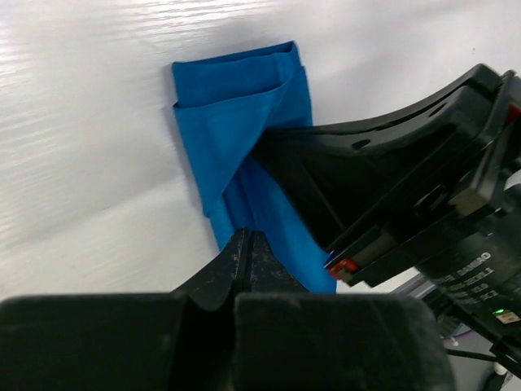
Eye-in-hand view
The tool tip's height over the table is 2.5 inches.
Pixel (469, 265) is 5.1 inches above the table.
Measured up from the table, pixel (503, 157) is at 5.1 inches.
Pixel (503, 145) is 5.0 inches above the table.
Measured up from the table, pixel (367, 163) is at 3.4 inches.
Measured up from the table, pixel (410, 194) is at 4.3 inches.
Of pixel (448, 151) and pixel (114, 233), pixel (448, 151) is higher.
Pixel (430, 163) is 4.5 inches above the table.
